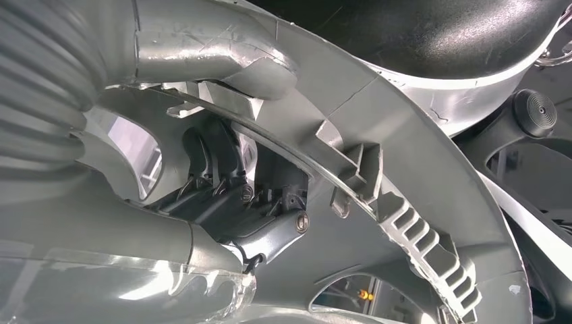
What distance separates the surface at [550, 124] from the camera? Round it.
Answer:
about 18 centimeters
